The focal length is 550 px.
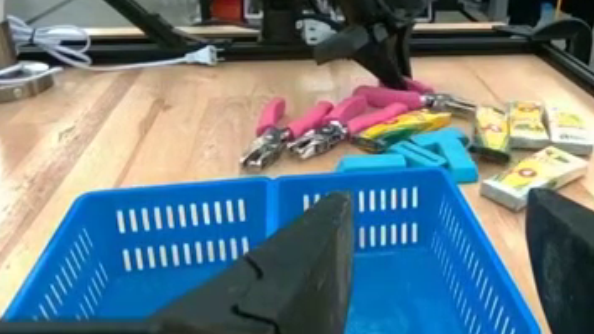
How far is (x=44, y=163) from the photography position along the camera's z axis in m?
0.511

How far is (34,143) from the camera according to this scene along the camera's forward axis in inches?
21.65

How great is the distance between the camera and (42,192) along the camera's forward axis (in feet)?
1.532

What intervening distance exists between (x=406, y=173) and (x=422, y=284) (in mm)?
71

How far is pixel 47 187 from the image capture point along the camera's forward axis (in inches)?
18.69

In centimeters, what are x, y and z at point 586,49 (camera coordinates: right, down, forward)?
(43.7, -17.6, 74.9)

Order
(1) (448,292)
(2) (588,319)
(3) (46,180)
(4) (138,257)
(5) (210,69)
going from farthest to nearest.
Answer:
1. (5) (210,69)
2. (3) (46,180)
3. (4) (138,257)
4. (1) (448,292)
5. (2) (588,319)

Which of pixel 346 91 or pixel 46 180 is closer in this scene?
pixel 46 180

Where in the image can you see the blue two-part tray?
(135, 266)

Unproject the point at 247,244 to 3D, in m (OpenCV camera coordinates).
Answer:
(-0.030, 0.049, 0.368)

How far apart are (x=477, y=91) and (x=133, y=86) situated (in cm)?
41.2

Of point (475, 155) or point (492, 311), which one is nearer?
point (492, 311)

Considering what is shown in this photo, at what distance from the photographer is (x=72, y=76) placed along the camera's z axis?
0.718 meters

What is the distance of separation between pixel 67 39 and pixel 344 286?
0.711m

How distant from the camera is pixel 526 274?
1.107ft

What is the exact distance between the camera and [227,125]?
56.8 centimetres

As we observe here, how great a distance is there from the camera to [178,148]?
527 millimetres

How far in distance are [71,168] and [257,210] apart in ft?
0.719
